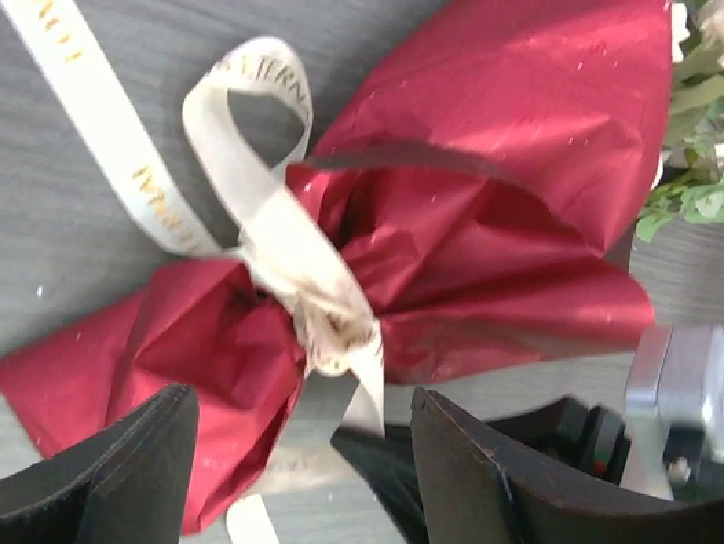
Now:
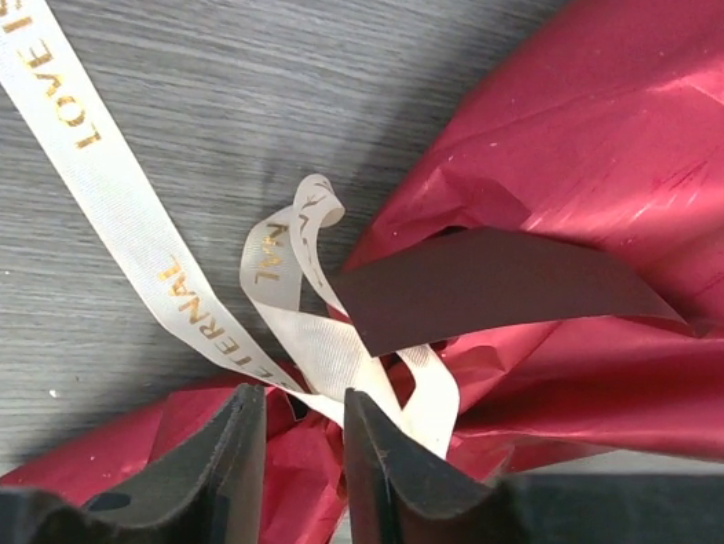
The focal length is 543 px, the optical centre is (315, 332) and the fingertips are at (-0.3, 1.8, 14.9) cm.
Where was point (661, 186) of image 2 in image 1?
[520, 115]
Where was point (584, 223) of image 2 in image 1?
[469, 140]
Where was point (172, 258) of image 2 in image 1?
[144, 161]
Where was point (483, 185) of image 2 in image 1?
[397, 112]
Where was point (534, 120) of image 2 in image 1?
[431, 67]
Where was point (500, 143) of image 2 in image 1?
[408, 83]
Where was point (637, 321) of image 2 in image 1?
[514, 221]
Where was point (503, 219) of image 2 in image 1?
[412, 136]
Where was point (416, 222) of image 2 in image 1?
[350, 140]
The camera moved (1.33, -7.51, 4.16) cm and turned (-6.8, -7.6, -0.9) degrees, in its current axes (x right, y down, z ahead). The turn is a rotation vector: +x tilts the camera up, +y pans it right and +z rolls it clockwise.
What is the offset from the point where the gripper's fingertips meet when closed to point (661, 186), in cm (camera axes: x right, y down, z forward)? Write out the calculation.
Match in image 1: (520, 115)
Lens distortion: small
Without the rotation = (520, 115) rotated by (6.8, 7.6, 0.9) degrees = (627, 23)
Parallax in y = 23 - 186 = -163 px
Pixels from centre = 23 - 332 = -309 px
Depth = (focal length * move down - pixels from centre * move ahead) / parallax = (543 * (-7.51) - (-309) * 4.16) / (-163) = (-4077.93 - (-1285.44)) / (-163) = -2792.49 / (-163) = 17.1 cm
Right of the camera ≈ 11.1 cm
Down from the camera ≈ -4.6 cm
Offset = (right, down, depth) - fingertips = (11.1, -4.6, 17.1) - (-0.3, 1.8, 14.9) = (11.4, -6.4, 2.2) cm
Between the fingers? no
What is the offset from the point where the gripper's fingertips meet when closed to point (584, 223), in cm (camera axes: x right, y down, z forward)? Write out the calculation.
Match in image 1: (469, 140)
Lens distortion: small
Without the rotation = (469, 140) rotated by (6.8, 7.6, 0.9) degrees = (565, 55)
Parallax in y = 55 - 223 = -168 px
Pixels from centre = 55 - 332 = -277 px
Depth = (focal length * move down - pixels from centre * move ahead) / parallax = (543 * (-7.51) - (-277) * 4.16) / (-168) = (-4077.93 - (-1152.32)) / (-168) = -2925.61 / (-168) = 17.4 cm
Right of the camera = (x - centre x) * depth / focal length = (584 - 315) * 17.4 / 543 = 8.6 cm
Down from the camera = (y - centre y) * depth / focal length = (223 - 332) * 17.4 / 543 = -3.5 cm
Offset = (right, down, depth) - fingertips = (8.6, -3.5, 17.4) - (-0.3, 1.8, 14.9) = (8.9, -5.3, 2.5) cm
Between the fingers? no
